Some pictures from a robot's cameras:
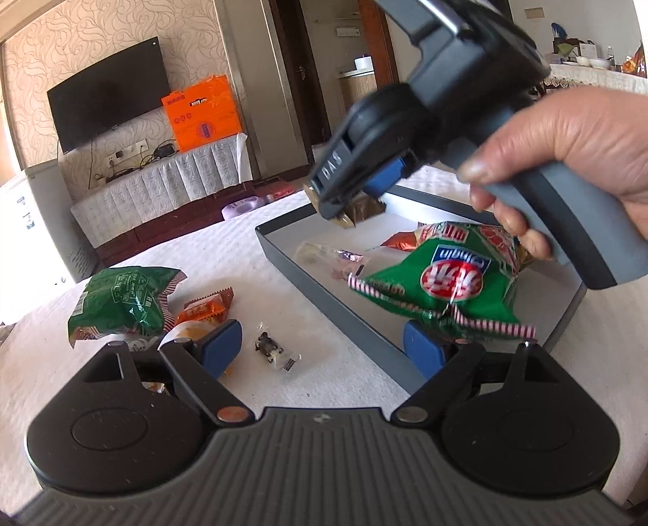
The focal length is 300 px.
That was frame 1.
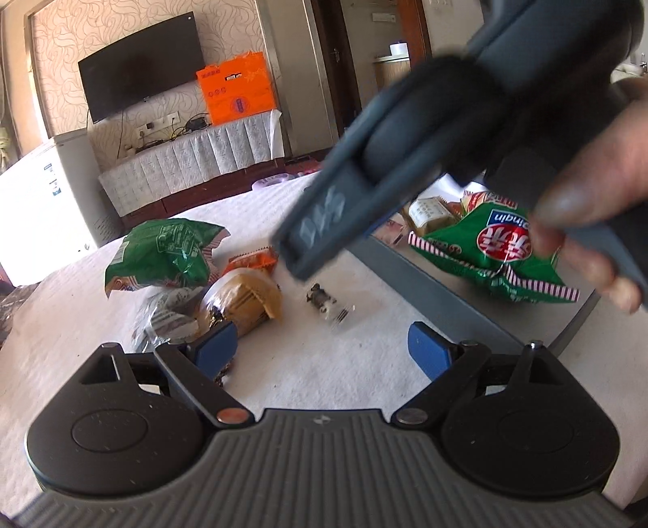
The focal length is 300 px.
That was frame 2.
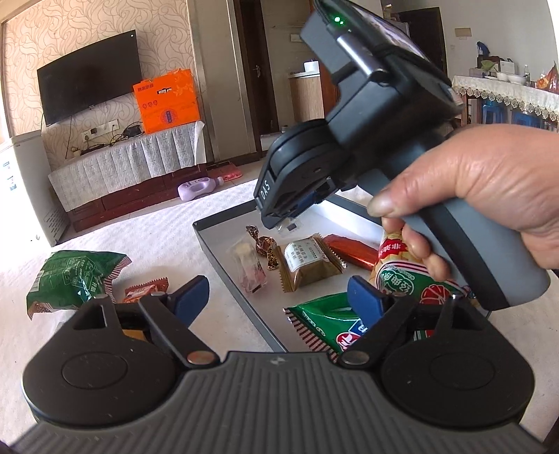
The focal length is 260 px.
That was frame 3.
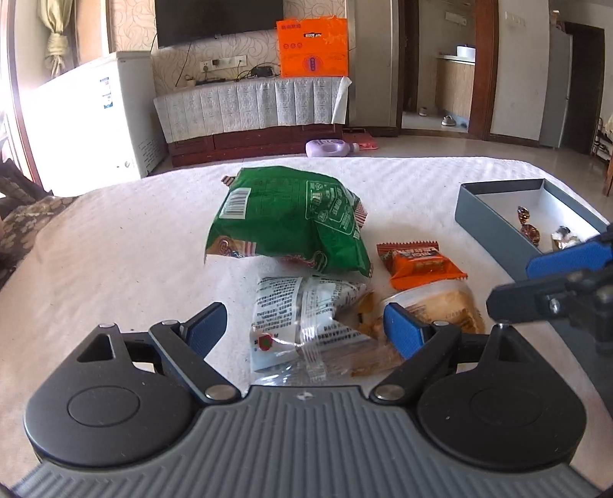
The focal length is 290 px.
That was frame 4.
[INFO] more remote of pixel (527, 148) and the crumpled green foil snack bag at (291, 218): pixel (527, 148)
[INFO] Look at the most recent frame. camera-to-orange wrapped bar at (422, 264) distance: 18.8 cm
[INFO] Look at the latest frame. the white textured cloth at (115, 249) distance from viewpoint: 26.6 cm
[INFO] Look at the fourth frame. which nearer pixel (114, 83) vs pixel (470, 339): pixel (470, 339)
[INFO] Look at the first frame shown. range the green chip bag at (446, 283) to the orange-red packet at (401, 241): 16.1 cm
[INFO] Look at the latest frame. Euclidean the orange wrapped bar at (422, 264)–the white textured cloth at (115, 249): 30.2 cm
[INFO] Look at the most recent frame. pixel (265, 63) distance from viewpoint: 179.2 cm
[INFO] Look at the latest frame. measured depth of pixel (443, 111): 299.9 cm
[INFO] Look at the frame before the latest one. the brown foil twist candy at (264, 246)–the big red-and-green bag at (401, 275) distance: 18.0 cm
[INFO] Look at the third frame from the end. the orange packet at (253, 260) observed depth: 26.6 cm
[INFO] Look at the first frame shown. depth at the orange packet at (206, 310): 25.2 cm
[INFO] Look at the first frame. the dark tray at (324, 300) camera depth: 23.3 cm
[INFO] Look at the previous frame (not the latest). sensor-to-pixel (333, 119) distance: 12.0 cm
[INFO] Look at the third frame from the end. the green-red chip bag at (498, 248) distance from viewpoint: 15.9 cm
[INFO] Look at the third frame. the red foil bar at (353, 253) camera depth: 26.4 cm
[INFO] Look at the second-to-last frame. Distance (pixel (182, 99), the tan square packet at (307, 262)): 168.8 cm
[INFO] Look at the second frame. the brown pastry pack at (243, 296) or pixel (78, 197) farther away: pixel (78, 197)
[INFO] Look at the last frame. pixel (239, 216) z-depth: 18.4 cm
